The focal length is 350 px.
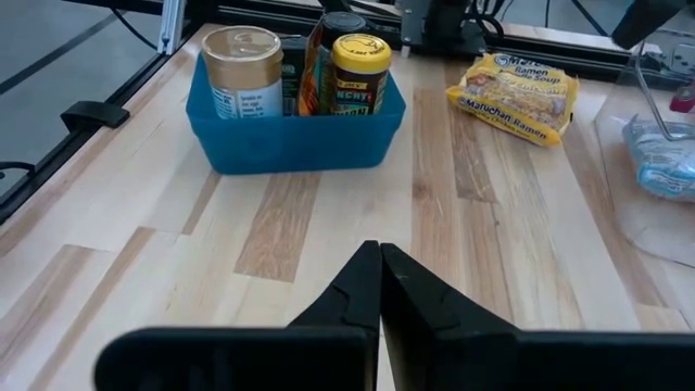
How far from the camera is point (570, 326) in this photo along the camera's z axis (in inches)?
10.15

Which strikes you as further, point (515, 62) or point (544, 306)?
point (515, 62)

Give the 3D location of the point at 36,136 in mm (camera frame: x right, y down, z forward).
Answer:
(-1364, -266, 1527)

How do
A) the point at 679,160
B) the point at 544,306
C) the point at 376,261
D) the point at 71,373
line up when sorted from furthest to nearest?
the point at 679,160, the point at 544,306, the point at 71,373, the point at 376,261

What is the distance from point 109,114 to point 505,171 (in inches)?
16.32

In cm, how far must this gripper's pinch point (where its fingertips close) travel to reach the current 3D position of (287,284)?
16.7

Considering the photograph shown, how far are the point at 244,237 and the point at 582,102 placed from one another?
478 mm

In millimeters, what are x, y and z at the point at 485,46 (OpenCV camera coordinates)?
(202, -221, 512)

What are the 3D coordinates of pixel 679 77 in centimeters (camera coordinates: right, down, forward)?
(48.8, -17.6, 51.5)

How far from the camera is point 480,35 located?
20.68 inches

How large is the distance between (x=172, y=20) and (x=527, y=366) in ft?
1.819

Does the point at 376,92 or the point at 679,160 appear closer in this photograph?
the point at 376,92

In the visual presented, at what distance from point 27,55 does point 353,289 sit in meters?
2.650

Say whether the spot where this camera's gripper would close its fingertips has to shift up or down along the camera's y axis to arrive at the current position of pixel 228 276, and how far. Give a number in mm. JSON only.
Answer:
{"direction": "down", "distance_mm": 40}

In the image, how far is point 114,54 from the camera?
2.038 m

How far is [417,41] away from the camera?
1.659ft

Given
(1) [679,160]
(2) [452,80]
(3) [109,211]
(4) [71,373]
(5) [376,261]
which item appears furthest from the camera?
(2) [452,80]

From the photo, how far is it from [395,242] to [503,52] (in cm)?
40.6

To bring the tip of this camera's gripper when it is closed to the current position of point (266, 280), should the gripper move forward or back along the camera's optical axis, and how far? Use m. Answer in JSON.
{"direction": "forward", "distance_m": 0.152}

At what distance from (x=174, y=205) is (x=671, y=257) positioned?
1.438 ft

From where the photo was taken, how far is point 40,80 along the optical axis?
1.799 metres

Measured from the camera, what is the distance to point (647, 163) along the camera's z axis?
0.346 m

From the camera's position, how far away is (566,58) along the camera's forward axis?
53.3cm

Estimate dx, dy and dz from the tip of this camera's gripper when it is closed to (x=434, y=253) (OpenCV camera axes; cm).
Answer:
(6.1, 2.8, 18.1)

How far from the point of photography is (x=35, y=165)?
0.313 meters

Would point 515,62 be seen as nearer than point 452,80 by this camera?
Yes

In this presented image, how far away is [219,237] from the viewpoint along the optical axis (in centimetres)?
28.2
